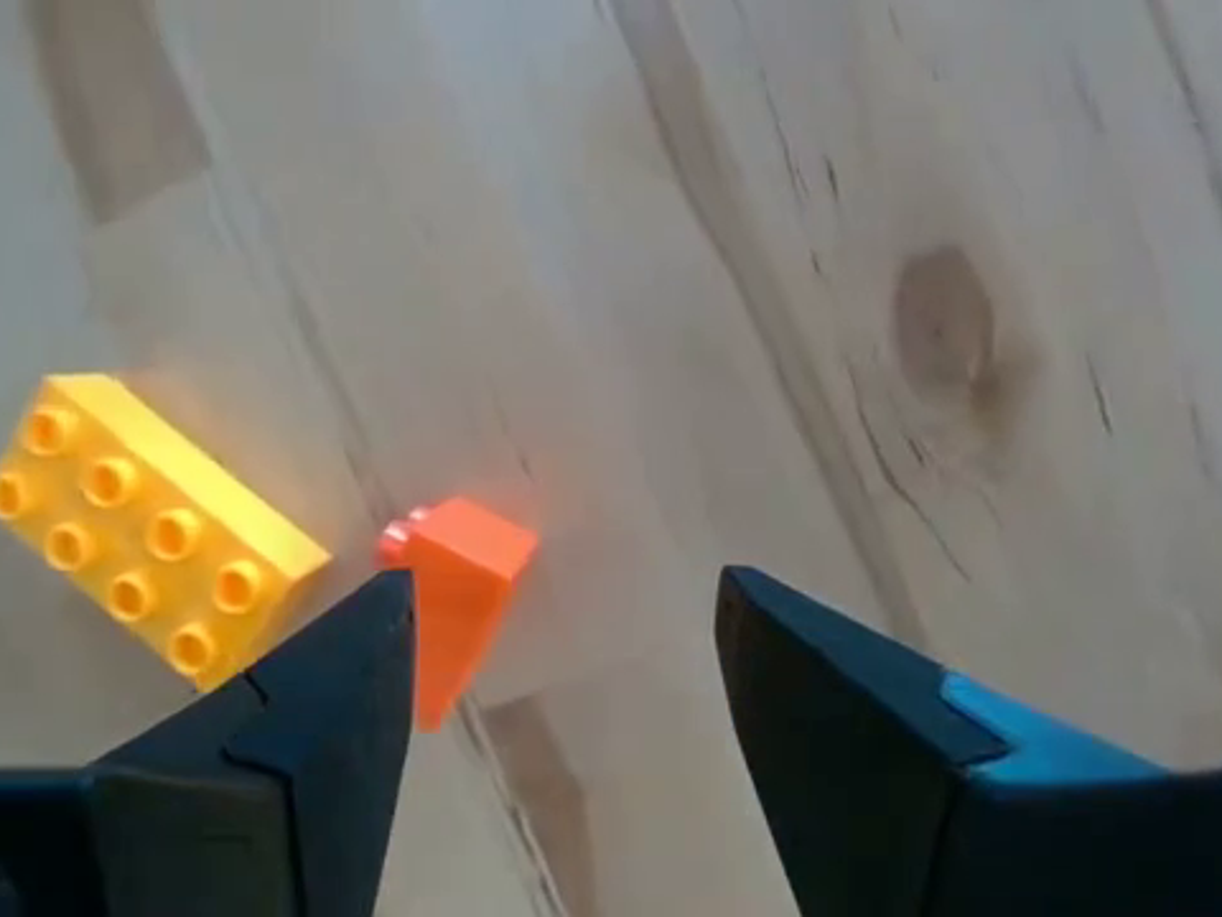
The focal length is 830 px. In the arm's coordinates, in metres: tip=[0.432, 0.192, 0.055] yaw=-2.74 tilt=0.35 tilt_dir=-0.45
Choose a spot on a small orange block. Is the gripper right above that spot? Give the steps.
Small orange block: pixel (459, 584)
Going straight down, the gripper lands at: (618, 527)
Offset right in the image ≈ -0.024 m
Offset up in the image ≈ -0.005 m
Image right, in the arm's axes = (cos(yaw), sin(yaw)) = (cos(-2.74), sin(-2.74)) = (-0.920, -0.391)
Image up, in the arm's axes = (-sin(yaw), cos(yaw)) = (0.391, -0.920)
Move = offset right * image right + offset up * image up = -0.024 * (-0.920, -0.391) + (-0.005) * (0.391, -0.920) = (0.020, 0.014) m
New position = tip + move = (0.432, 0.192) + (0.020, 0.014) = (0.452, 0.206) m
Length of the move = sqrt(0.020^2 + 0.014^2) = 0.024 m
Lined up (within 0.02 m)? 0.024 >= 0.02, so no
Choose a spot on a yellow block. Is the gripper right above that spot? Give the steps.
Yellow block: pixel (151, 531)
Going straight down, the gripper lands at: (618, 527)
Offset right in the image ≈ -0.086 m
Offset up in the image ≈ 0.001 m
Image right, in the arm's axes = (cos(yaw), sin(yaw)) = (cos(-2.74), sin(-2.74)) = (-0.920, -0.391)
Image up, in the arm's axes = (-sin(yaw), cos(yaw)) = (0.391, -0.920)
Move = offset right * image right + offset up * image up = -0.086 * (-0.920, -0.391) + 0.001 * (0.391, -0.920) = (0.080, 0.033) m
New position = tip + move = (0.432, 0.192) + (0.080, 0.033) = (0.512, 0.225) m
Length of the move = sqrt(0.080^2 + 0.033^2) = 0.087 m
Lined up (within 0.02 m)? 0.087 >= 0.02, so no
